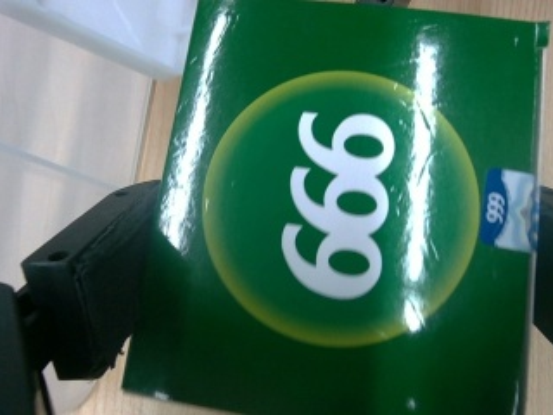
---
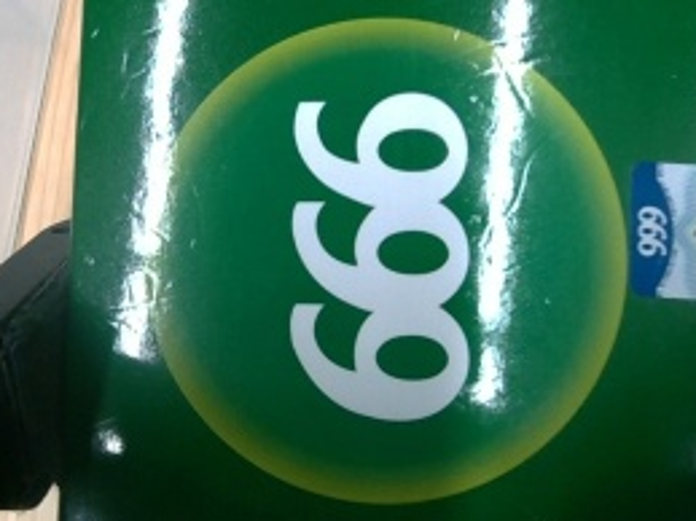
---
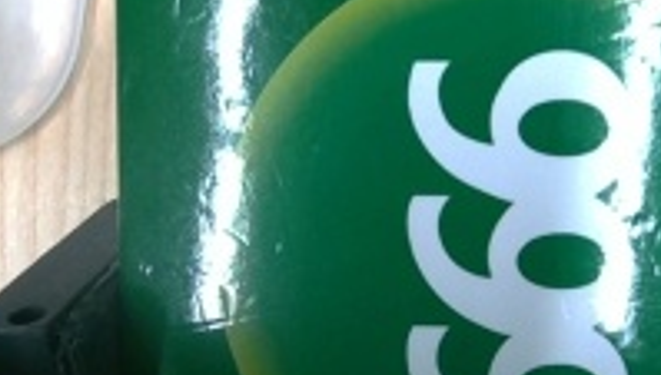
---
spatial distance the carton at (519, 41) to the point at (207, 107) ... 3 centimeters
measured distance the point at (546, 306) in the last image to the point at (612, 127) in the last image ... 2 centimeters
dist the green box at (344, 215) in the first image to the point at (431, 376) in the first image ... 3 centimeters
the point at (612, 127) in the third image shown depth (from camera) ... 7 centimeters
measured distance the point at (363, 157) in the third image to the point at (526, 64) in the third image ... 2 centimeters
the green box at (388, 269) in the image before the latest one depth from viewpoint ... 7 centimeters
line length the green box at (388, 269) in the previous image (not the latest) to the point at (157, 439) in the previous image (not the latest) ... 3 centimeters
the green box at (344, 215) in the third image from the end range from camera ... 7 centimeters
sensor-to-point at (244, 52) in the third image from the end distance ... 7 centimeters
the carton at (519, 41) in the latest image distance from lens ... 7 centimeters
